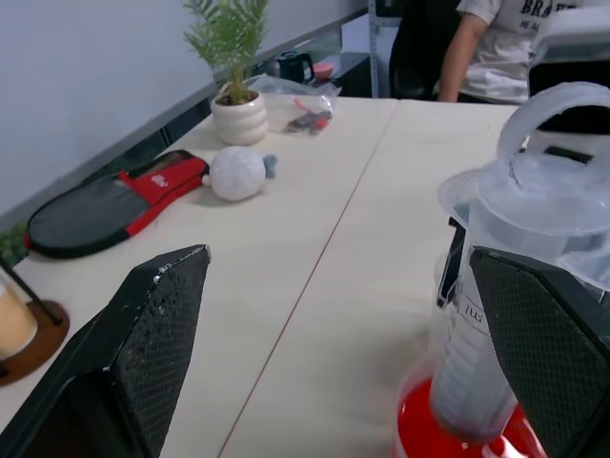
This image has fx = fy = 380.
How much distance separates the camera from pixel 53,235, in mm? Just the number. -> 533
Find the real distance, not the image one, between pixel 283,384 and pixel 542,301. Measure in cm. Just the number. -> 29.3
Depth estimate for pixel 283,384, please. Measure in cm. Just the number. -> 33.0
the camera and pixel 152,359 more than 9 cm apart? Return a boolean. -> false
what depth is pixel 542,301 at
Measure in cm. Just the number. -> 7.1
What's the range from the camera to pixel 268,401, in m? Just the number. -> 0.319
